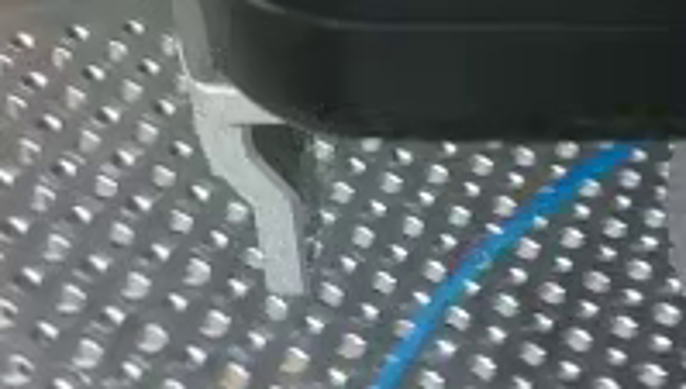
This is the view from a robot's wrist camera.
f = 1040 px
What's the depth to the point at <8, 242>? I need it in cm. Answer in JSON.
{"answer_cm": 34.4}

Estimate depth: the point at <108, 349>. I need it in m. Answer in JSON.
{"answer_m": 0.328}

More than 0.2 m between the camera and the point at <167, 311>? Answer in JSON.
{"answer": true}

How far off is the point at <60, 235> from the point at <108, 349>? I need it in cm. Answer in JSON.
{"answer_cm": 4.5}

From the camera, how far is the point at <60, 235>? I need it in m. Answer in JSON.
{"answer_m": 0.350}

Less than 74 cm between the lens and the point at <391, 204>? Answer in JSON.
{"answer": true}

